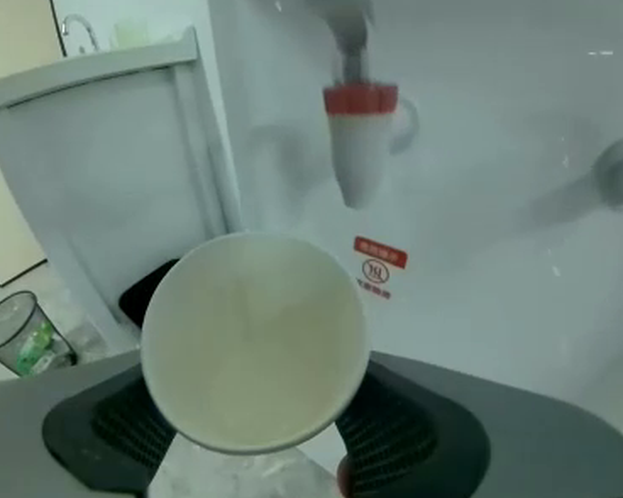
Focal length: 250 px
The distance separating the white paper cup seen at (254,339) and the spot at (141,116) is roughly 59.1 cm.
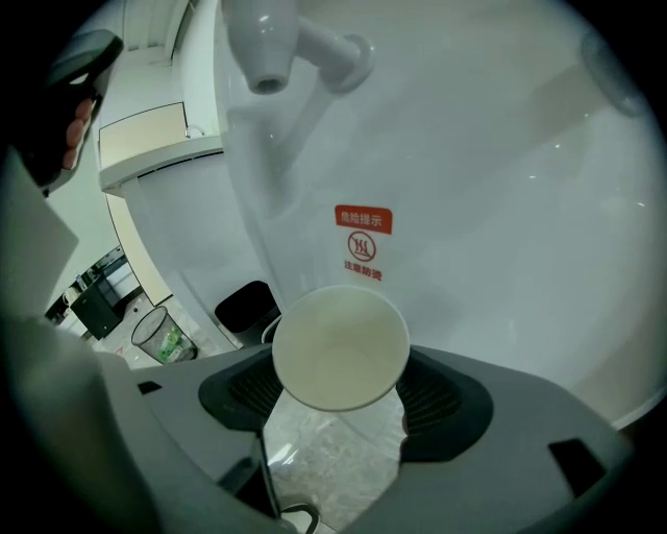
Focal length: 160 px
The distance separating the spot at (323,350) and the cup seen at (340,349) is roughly 0.8 cm.
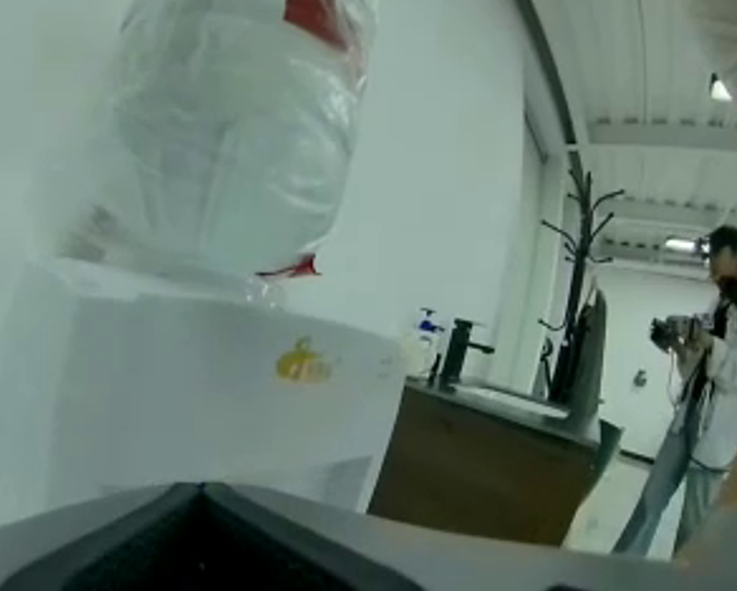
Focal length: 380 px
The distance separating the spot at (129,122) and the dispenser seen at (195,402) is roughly 20.8 cm.
